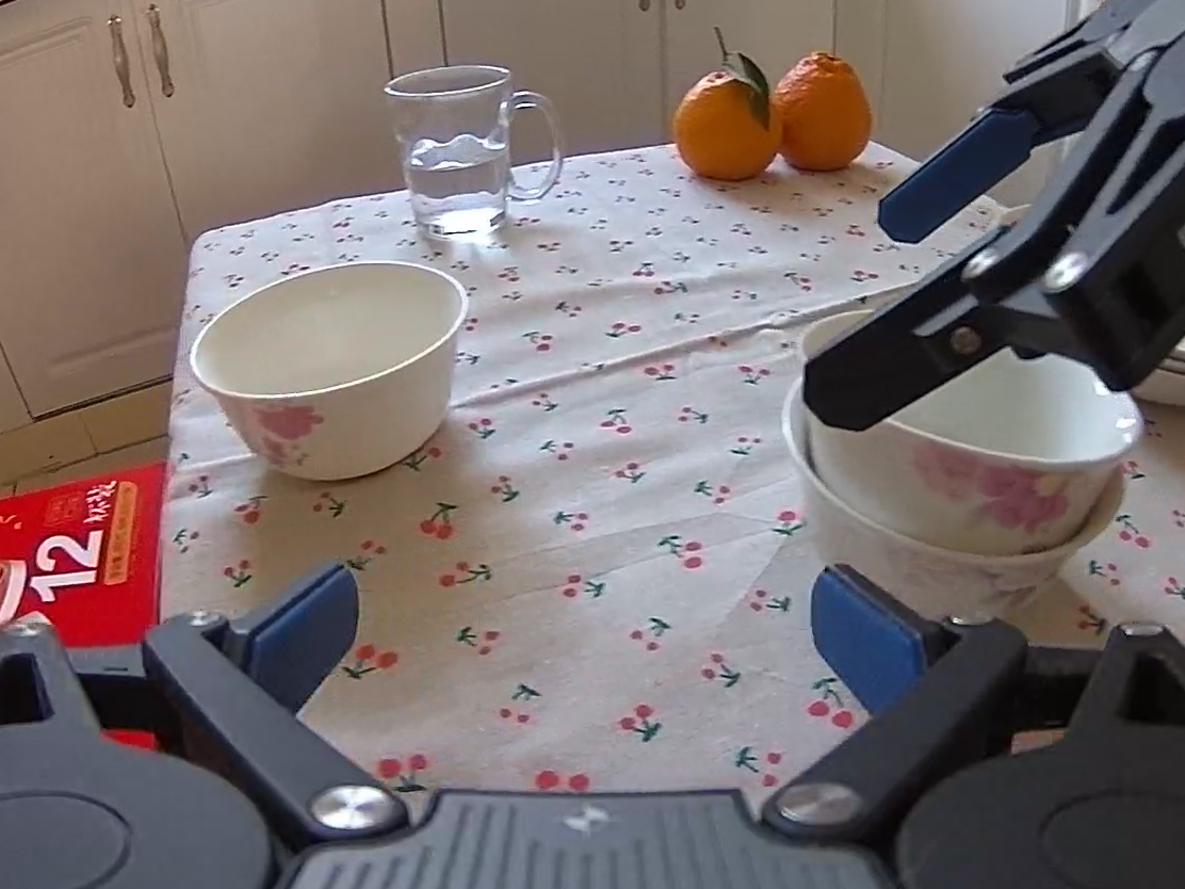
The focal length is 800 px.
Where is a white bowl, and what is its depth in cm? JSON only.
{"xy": [319, 403], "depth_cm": 25.3}
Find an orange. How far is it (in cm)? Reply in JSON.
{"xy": [822, 104], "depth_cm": 54.5}
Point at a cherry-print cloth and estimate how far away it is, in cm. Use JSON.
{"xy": [585, 576], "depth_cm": 25.7}
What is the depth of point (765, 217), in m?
0.504
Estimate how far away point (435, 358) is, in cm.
27.4
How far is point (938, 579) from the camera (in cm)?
19.2
